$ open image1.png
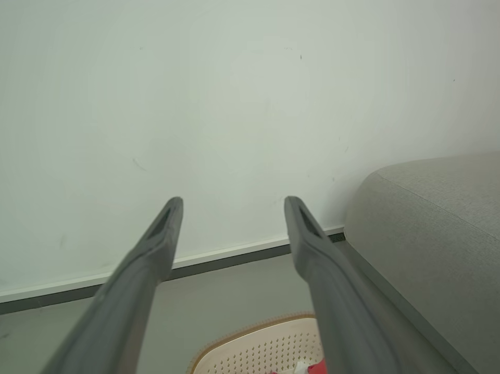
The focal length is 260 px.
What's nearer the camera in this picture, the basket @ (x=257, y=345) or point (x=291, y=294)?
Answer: The basket @ (x=257, y=345).
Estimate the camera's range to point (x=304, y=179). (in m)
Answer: 0.755 meters.
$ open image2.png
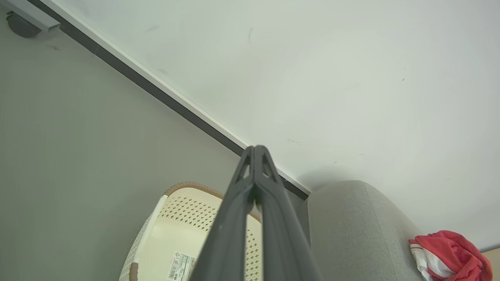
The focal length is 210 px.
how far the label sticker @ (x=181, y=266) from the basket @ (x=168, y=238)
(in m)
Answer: 0.068 meters.
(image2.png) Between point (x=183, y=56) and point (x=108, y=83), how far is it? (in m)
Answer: 0.230 meters.
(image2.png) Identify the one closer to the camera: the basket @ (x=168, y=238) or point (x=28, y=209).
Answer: Point (x=28, y=209).
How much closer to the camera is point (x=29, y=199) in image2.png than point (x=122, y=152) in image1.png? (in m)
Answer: 0.194 meters.
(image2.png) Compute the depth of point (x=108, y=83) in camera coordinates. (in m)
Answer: 0.578 meters.
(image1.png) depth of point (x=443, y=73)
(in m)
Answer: 0.787 meters.
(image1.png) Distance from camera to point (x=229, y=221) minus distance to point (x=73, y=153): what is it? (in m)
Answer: 0.213 meters.
